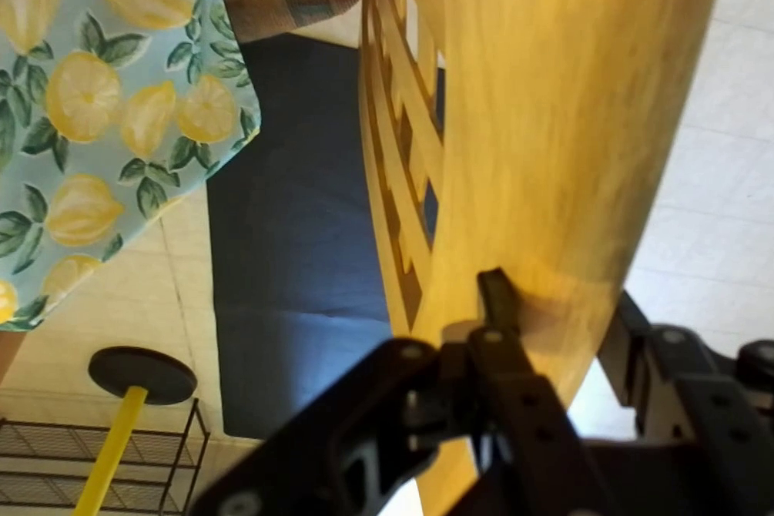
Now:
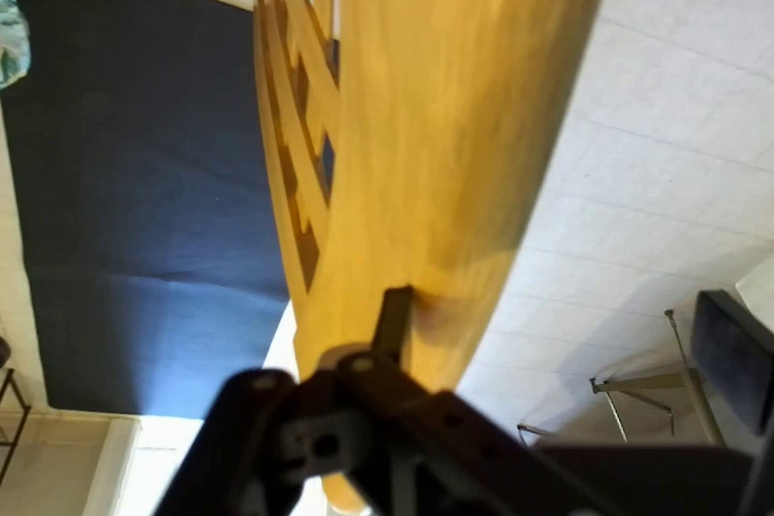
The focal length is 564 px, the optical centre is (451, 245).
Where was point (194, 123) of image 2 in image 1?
[361, 170]
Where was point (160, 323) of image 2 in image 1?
[322, 357]
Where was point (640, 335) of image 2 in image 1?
out of view
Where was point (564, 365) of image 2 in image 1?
hidden
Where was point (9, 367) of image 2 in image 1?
[195, 397]
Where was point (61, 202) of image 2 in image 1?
[246, 248]
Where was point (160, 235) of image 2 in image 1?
[326, 274]
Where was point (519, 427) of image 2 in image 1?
hidden
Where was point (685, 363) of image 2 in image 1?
out of view
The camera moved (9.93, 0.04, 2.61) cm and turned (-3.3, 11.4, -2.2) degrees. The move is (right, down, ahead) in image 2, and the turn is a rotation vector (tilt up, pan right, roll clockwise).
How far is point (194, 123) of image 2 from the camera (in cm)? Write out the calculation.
Same point in image 1: (361, 170)
Lens distortion: small
With the camera's turn undone = (361, 170) rotated by (3.3, -11.4, 2.2) degrees = (243, 126)
Disparity in x = 243 - 194 = 49 px
Pixels from centre = 243 - 451 = -208 px
Depth = (focal length * move right - pixels from centre * move ahead) / disparity = (564 * 9.93 - (-208) * 2.61) / 49 = (5600.52 - (-542.88)) / 49 = 6143.4 / 49 = 125.4 cm
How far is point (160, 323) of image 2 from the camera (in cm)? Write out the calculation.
Same point in image 1: (322, 357)
Lens distortion: small
With the camera's turn undone = (322, 357) rotated by (3.3, -11.4, 2.2) degrees = (195, 323)
Disparity in x = 195 - 160 = 35 px
Pixels from centre = 195 - 451 = -256 px
Depth = (focal length * move right - pixels from centre * move ahead) / disparity = (564 * 9.93 - (-256) * 2.61) / 35 = (5600.52 - (-668.16)) / 35 = 6268.68 / 35 = 179.1 cm
